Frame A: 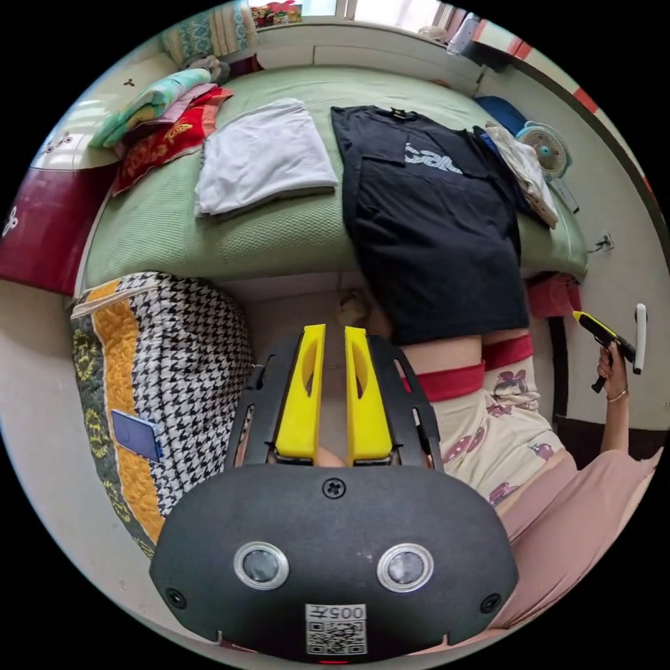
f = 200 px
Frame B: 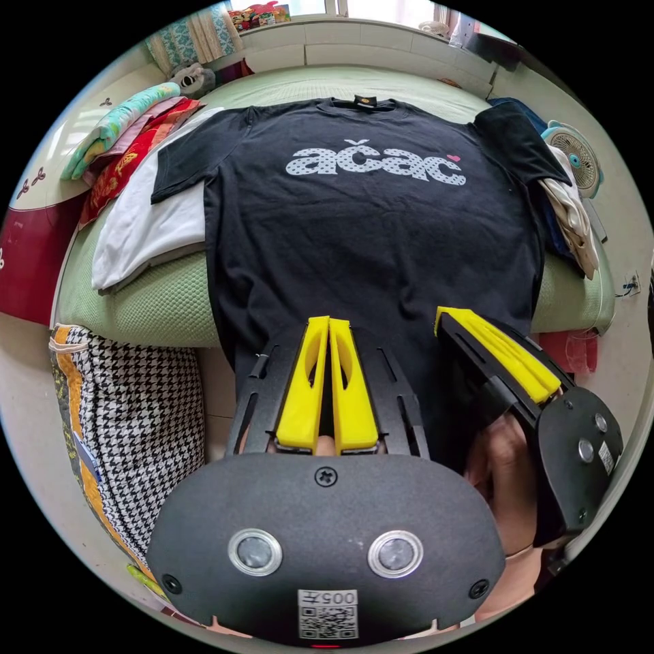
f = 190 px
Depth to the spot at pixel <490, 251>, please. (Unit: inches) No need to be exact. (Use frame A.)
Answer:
12 inches.
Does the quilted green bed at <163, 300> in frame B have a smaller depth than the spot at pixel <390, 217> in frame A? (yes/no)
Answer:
Yes.
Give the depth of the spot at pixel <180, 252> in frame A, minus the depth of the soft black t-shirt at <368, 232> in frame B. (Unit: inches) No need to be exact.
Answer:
4 inches.
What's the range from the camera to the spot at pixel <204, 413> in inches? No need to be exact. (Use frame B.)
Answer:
24 inches.
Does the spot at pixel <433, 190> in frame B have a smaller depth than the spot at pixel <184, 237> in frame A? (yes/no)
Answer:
Yes.
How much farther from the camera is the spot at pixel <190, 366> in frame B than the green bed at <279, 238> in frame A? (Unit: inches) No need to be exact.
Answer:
8 inches.
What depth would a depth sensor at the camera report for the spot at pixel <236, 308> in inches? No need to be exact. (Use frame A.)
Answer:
24 inches.
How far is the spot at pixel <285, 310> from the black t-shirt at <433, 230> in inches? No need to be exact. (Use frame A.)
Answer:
22 inches.
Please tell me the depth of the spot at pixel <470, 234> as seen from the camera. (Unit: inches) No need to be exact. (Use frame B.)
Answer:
8 inches.
